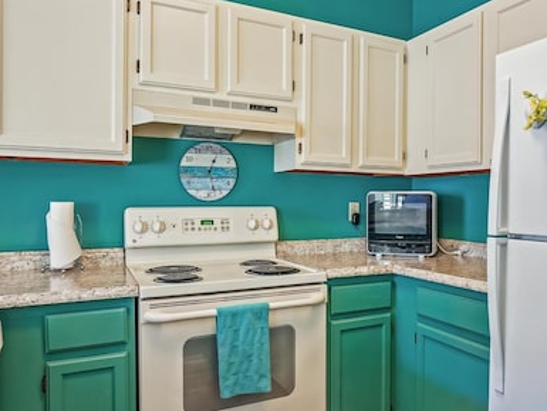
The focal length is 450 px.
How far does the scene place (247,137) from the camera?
2.43 m

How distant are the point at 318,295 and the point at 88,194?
117 centimetres

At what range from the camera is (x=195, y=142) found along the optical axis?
2.39 metres

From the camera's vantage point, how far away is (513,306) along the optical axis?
1310mm

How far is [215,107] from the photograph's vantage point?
6.82 feet

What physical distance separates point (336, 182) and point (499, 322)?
1.49 meters

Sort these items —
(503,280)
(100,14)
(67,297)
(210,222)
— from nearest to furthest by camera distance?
(503,280)
(67,297)
(100,14)
(210,222)

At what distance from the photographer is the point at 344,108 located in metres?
2.39

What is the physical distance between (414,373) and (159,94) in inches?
67.0

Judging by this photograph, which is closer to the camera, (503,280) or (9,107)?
(503,280)

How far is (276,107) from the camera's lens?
223 cm

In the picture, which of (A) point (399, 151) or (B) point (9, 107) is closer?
(B) point (9, 107)

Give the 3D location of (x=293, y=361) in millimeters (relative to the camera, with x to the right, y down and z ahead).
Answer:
(92, 662, 1946)

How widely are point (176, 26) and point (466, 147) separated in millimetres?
1468

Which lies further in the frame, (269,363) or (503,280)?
(269,363)

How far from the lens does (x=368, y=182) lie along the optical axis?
9.23ft

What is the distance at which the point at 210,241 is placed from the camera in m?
2.34

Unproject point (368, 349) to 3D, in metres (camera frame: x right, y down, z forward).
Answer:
(0.46, 0.68, 2.14)

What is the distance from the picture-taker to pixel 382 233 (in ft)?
7.93

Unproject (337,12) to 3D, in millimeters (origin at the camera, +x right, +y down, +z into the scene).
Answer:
(396, -1185, 2704)

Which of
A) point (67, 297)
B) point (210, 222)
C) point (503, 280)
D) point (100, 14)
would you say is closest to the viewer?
point (503, 280)

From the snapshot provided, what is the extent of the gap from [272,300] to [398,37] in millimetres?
1981

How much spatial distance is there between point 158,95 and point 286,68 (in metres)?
0.64
